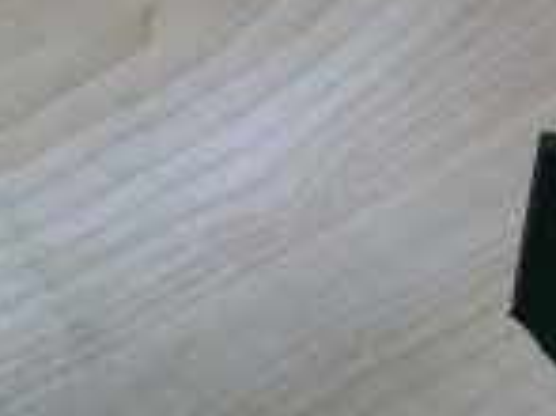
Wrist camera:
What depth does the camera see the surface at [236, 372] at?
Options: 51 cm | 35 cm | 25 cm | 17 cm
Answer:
17 cm
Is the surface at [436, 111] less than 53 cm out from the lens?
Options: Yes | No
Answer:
Yes
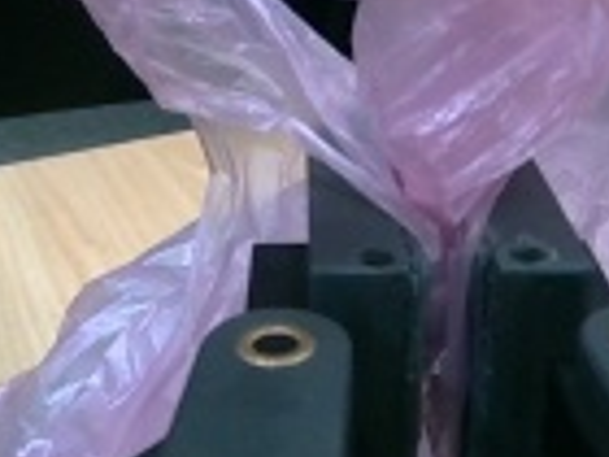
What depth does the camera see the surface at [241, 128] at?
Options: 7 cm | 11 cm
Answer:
11 cm
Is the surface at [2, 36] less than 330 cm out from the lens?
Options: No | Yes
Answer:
Yes
